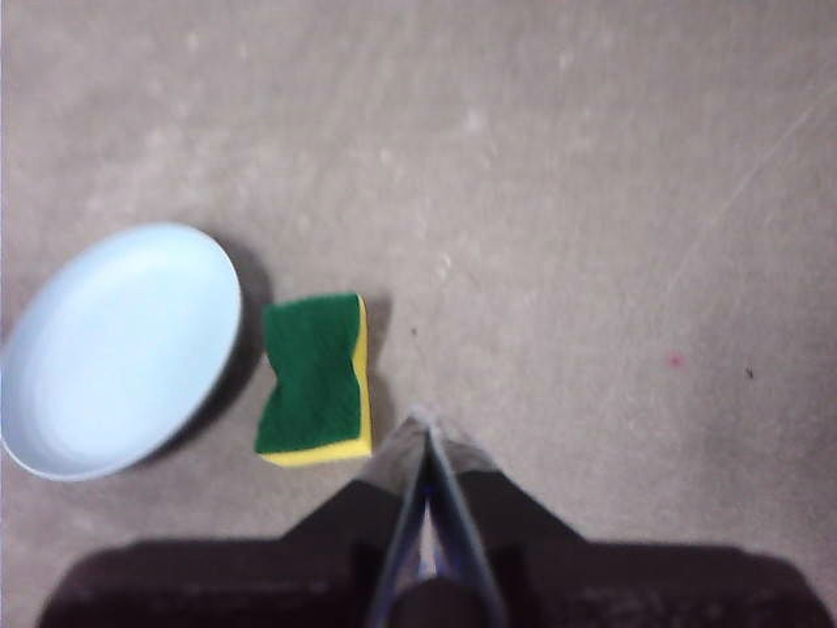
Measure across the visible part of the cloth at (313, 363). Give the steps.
True size ≈ 10.3 cm
Opposite edges: (313, 297), (313, 463)
Size in the image = 463 − 297 = 166 px
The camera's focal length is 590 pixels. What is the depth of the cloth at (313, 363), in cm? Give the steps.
Depth = focal length × true size ÷ size in the image = 590 × 10.3 ÷ 166 = 36.6 cm
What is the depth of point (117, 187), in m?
0.55
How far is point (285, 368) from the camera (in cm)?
36.7
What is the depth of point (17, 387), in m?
0.43
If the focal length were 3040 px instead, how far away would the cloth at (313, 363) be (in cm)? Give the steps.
Depth = focal length × true size ÷ size in the image = 3040 × 10.3 ÷ 166 = 188.6 cm
